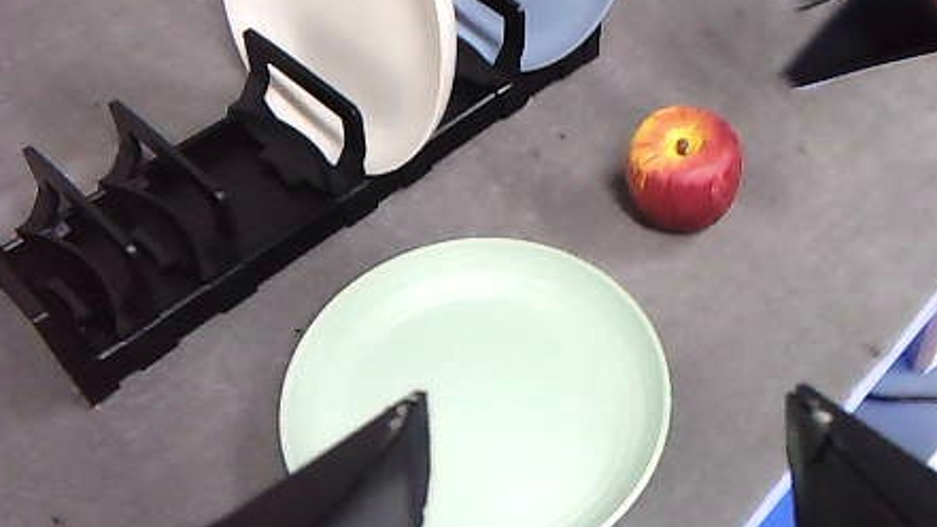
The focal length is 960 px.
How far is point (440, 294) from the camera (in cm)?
55.5
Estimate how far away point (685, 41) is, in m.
0.726
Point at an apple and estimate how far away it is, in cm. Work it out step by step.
Position in the image: (687, 149)
Edge pixels: (685, 107), (685, 230)
Apparent size = 230 - 107 = 123 px
Actual size ≈ 7.5 cm
Depth = focal length * actual size / apparent size = 960 * 7.5 / 123 = 58.5 cm
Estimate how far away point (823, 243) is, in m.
0.612
